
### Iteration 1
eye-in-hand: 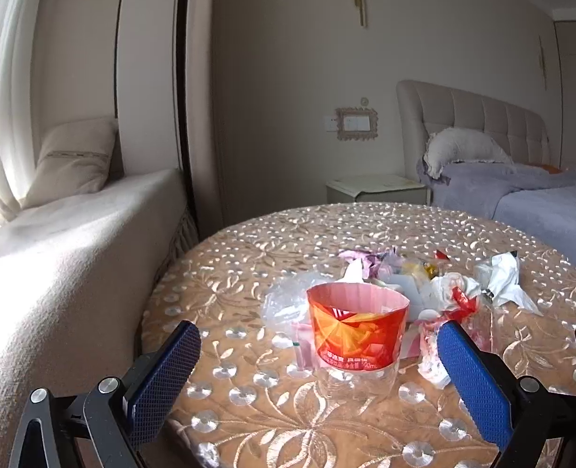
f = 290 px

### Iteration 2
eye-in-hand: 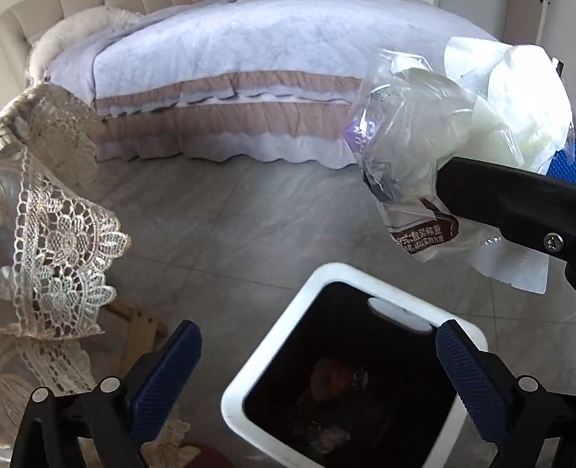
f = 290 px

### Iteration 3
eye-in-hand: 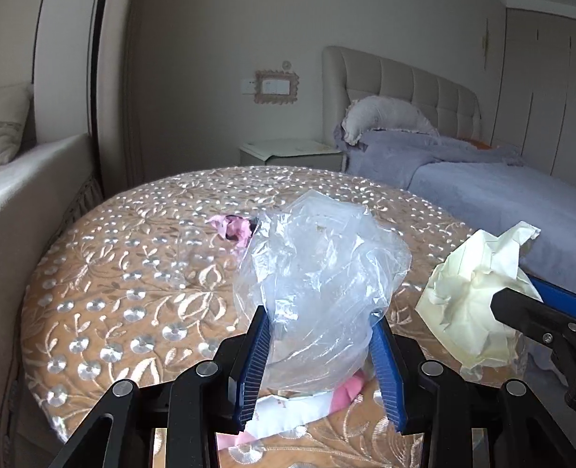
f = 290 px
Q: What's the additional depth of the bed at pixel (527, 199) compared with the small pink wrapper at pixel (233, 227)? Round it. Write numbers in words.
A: forty-nine centimetres
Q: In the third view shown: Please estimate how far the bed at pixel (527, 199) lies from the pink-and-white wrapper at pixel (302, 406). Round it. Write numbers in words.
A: one hundred twenty-one centimetres
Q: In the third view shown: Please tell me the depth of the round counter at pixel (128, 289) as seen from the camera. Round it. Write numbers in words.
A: thirty centimetres
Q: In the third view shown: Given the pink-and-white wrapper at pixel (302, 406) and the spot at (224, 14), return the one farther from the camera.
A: the spot at (224, 14)
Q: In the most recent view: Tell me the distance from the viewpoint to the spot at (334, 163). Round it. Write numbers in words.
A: one hundred forty-eight centimetres
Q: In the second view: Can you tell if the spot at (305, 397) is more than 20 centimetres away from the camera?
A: yes
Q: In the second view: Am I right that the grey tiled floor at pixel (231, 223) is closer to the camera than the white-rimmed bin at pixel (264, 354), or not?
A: no
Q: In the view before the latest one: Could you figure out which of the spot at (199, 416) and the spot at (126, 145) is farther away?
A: the spot at (126, 145)
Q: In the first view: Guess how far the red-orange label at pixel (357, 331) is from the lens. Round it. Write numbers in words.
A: eighteen centimetres
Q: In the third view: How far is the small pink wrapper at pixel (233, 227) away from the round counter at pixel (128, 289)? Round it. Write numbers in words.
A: sixteen centimetres
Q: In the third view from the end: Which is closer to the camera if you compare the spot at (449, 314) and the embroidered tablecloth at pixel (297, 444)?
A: the embroidered tablecloth at pixel (297, 444)
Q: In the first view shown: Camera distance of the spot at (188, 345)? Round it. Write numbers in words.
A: ten centimetres
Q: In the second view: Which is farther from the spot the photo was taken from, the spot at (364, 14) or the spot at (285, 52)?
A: the spot at (285, 52)
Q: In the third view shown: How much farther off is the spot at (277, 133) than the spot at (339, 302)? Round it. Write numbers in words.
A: one hundred fifty-four centimetres
